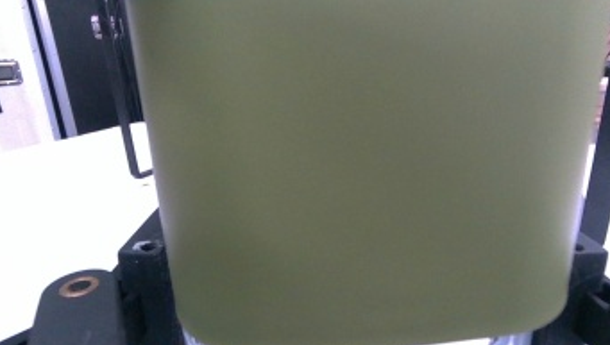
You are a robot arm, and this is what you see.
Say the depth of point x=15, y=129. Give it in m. Approximately 1.645 m
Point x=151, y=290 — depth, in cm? Approximately 7.0 cm
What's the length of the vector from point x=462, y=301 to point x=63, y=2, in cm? Approximately 215.3 cm
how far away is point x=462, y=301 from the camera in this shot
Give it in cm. Approximately 4.1 cm
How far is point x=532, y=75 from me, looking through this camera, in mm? Approximately 35 mm
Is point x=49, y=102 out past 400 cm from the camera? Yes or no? No
